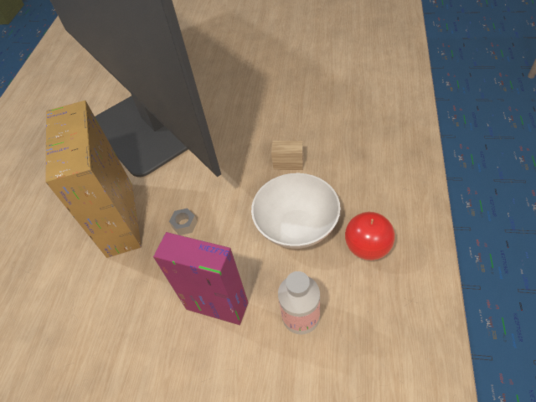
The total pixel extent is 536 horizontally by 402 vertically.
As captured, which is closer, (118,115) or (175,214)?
(175,214)

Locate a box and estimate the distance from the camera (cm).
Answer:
(203, 276), 53.7 cm

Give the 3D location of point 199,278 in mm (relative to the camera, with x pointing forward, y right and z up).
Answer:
(545, -84, -96)

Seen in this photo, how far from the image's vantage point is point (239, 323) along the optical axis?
2.110 ft

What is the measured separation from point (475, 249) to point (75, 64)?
1407 millimetres

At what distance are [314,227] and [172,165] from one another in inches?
12.05

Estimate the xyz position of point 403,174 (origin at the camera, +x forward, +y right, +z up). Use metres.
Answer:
(0.782, 0.240, 0.047)

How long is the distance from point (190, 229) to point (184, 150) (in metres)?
0.191

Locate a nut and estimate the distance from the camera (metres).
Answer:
(182, 216), 0.762 metres

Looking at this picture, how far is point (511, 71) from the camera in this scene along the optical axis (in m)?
2.111

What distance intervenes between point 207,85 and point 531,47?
77.26 inches

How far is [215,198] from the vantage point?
790mm

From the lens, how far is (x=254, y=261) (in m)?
0.708

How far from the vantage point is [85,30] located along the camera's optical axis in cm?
82.0

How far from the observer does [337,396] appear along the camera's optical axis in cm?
57.8

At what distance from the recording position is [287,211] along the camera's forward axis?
0.754 meters

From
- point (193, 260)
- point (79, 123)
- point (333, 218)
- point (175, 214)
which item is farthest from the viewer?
point (175, 214)

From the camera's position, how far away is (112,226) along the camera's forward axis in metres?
0.680

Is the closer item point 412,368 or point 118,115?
point 412,368
